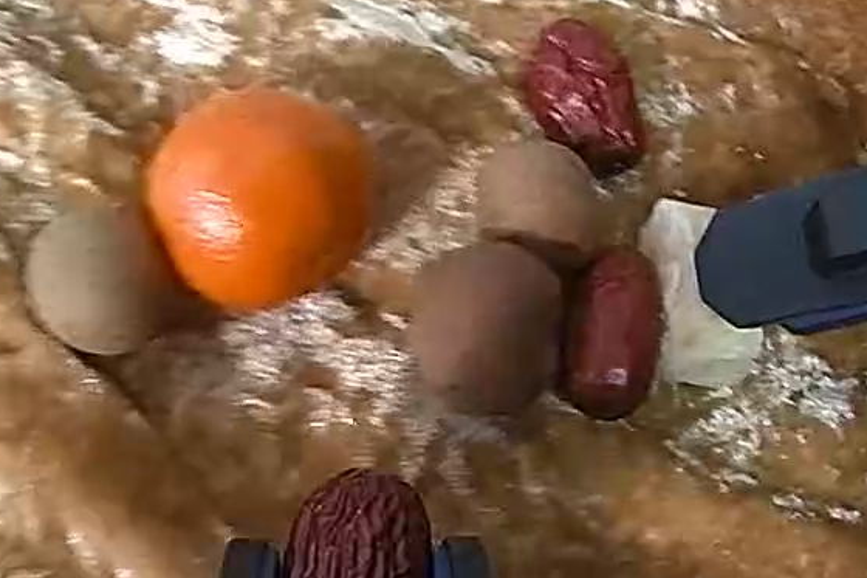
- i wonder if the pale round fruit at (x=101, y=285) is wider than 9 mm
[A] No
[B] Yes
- B
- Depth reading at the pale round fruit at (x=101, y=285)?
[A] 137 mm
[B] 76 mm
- A
